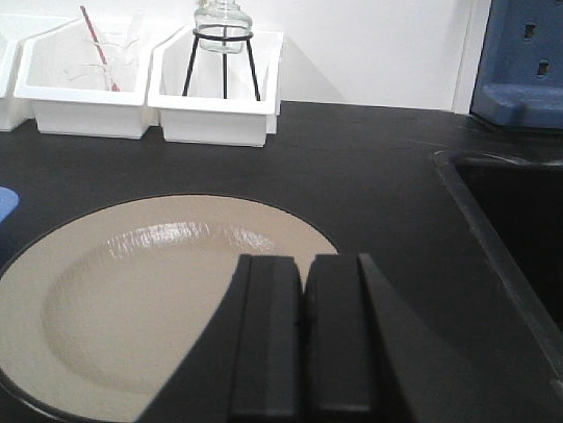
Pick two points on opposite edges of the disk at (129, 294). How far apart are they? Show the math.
True span ~ 19.7 cm
Endpoints: (18, 387), (242, 200)
Apparent span = sqrt((242 - 18)**2 + (387 - 200)**2) = 292 px
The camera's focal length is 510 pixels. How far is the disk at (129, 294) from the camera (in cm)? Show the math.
Distance = focal length * true span / apparent span = 510 * 19.7 / 292 = 34.4 cm
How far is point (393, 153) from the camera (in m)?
0.675
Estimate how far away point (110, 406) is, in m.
0.253
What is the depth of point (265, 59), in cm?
78.0
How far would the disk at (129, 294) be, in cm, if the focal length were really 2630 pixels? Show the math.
Distance = focal length * true span / apparent span = 2630 * 19.7 / 292 = 177.4 cm
